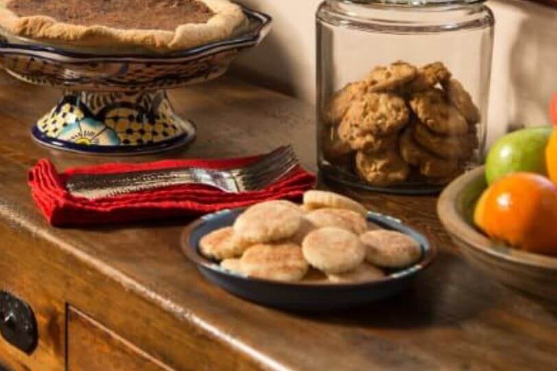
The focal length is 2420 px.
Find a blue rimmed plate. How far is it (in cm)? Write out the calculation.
Position in the image: (304, 290)
Endpoints: (187, 258), (428, 267)
Size in the image = √((428 − 187)² + (267 − 258)²) = 241 px
True size ≈ 18.0 cm
Depth = focal length × true size / size in the image = 2420 × 18.0 / 241 = 180.7 cm
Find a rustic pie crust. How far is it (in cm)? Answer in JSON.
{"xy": [118, 15], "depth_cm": 220.6}
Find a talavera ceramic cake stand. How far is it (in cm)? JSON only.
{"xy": [111, 88], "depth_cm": 215.0}
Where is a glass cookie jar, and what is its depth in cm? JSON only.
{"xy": [401, 74], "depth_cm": 202.9}
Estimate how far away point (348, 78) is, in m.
2.101
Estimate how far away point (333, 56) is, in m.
2.107
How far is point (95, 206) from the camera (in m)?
1.986
